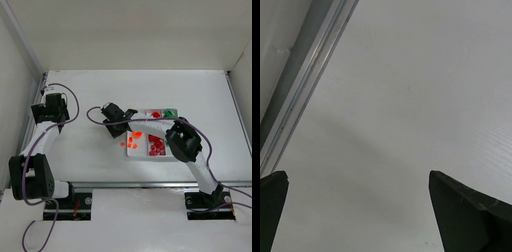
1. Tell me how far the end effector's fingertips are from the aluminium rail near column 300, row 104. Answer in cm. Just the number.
20.7
